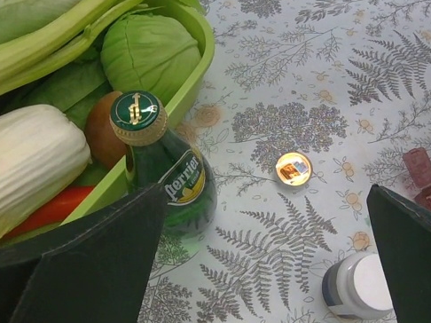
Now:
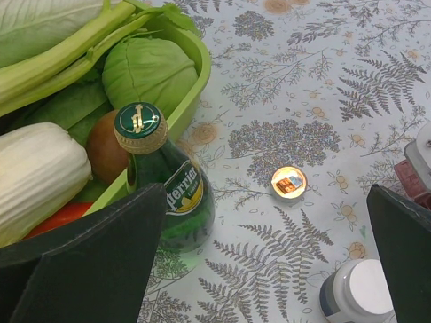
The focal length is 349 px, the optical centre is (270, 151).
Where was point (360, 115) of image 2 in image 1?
[369, 100]
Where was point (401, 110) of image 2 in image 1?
[412, 95]
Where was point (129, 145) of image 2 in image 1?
[126, 137]
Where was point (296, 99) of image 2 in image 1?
[303, 82]
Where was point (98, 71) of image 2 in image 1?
[97, 49]
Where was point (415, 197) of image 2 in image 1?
[423, 187]
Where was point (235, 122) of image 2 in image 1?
[239, 105]
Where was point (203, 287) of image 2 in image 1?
[204, 274]
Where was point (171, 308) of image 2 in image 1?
[172, 294]
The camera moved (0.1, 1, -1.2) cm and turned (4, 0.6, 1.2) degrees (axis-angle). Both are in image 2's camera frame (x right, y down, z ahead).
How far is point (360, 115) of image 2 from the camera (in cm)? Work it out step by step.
Match in image 1: (369, 100)
Lens distortion: small
With the camera's turn undone = (369, 100) rotated by (-4, -0.6, -1.2) degrees = (363, 123)
Disparity in y = 123 - 115 = 8 px, too small to triangulate
Depth ~ 43.7 cm
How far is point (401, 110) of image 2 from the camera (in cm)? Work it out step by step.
Match in image 1: (412, 95)
Lens distortion: small
With the camera's turn undone = (412, 95) rotated by (-4, -0.6, -1.2) degrees = (406, 117)
Disparity in y = 117 - 110 = 7 px, too small to triangulate
Depth ~ 44.7 cm
